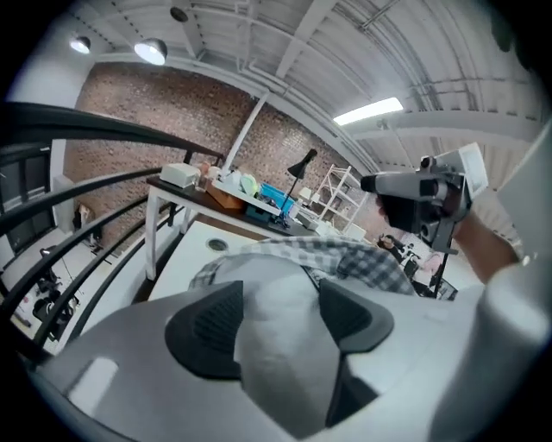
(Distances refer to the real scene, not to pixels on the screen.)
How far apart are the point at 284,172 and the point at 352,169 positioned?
197.7cm

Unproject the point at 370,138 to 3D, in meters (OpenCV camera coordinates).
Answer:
(2.112, -1.839, 2.403)

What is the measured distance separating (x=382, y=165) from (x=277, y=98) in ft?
10.794

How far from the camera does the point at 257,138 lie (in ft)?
7.986

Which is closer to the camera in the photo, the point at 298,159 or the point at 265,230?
the point at 265,230

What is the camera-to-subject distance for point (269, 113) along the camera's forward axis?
7.524ft

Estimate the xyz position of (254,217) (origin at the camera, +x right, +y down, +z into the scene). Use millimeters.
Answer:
(-135, 3, 701)

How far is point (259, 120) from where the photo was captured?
2302 mm

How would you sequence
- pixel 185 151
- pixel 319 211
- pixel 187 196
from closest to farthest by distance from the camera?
1. pixel 187 196
2. pixel 185 151
3. pixel 319 211

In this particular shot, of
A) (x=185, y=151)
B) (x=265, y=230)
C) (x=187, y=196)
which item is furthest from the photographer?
(x=185, y=151)

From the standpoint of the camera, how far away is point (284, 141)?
258.2 centimetres

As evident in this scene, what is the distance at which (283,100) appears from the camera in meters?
2.212

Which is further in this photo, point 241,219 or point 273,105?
point 273,105

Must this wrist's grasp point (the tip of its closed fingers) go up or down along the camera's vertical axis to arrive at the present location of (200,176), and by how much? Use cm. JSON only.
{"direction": "up", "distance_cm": 29.5}

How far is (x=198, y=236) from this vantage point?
33.1 cm

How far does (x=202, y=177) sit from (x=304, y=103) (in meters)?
2.546

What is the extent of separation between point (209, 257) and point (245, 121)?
2892 mm

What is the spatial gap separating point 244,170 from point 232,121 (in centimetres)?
207.3

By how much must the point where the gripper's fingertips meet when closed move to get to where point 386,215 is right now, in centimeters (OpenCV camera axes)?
(16.2, -5.7, 6.3)

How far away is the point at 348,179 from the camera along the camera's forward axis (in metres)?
2.892

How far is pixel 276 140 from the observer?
2.539 metres

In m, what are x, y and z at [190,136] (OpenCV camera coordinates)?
(-1.799, -1.623, 2.074)

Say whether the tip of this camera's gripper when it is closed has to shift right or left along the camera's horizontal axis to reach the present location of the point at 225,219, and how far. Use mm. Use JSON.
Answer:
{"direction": "left", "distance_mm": 286}

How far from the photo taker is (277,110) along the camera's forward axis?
2303 mm

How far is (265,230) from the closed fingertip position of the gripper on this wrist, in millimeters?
611

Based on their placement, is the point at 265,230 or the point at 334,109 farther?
the point at 334,109

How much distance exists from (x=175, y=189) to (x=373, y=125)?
9.937 feet
